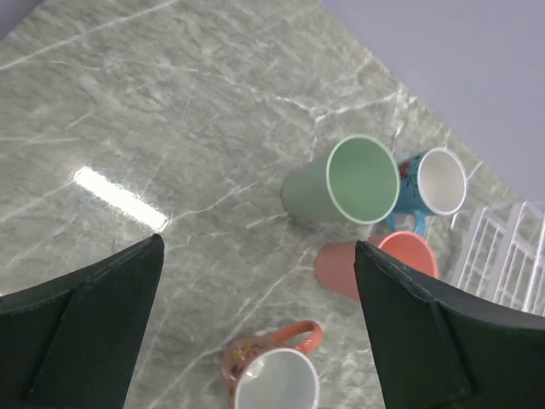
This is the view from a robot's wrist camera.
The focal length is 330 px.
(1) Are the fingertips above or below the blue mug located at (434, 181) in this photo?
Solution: below
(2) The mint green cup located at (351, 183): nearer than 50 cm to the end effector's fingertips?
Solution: yes
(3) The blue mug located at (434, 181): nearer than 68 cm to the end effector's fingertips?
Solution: yes
